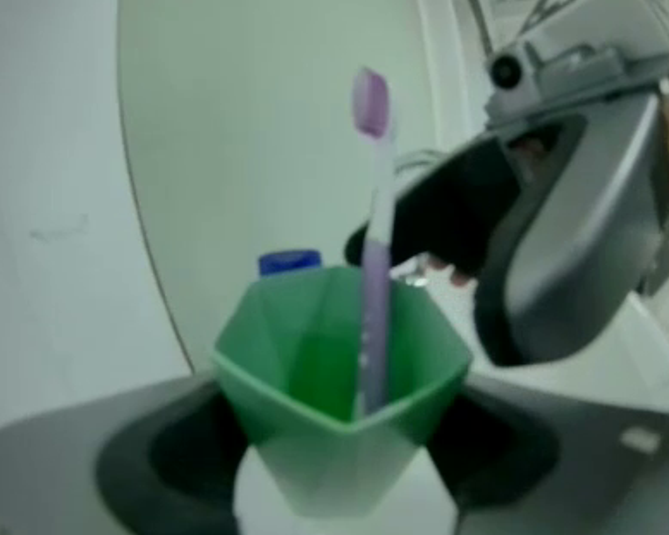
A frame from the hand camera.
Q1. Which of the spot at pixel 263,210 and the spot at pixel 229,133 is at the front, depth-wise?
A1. the spot at pixel 229,133

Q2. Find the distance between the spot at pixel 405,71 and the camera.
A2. 934 mm

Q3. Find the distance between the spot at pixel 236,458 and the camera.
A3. 70 mm

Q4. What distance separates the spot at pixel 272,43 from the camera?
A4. 400 mm

